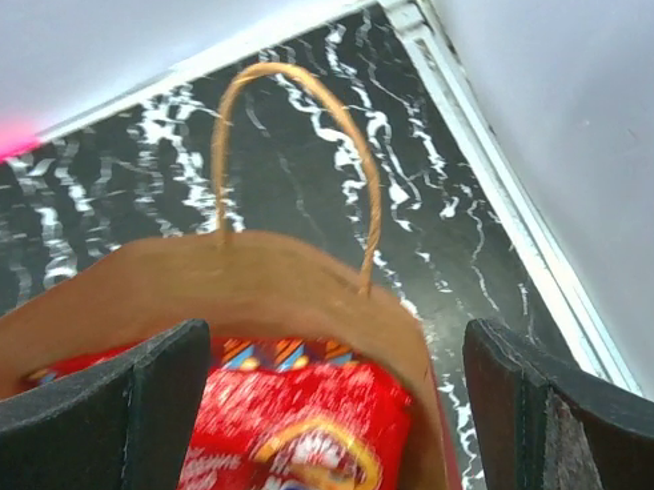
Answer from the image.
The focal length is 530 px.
Query: Checking: how far is the large red packet near column 292, row 460 from the spot at pixel column 424, row 177?
Result: 29.4 cm
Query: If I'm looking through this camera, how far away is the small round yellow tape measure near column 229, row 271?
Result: I can't answer that: there isn't a small round yellow tape measure in the photo.
Query: In this image, is the spot at pixel column 317, row 273 over 60 cm away from the camera? Write 1 for yes and 0 for no.
Result: 0
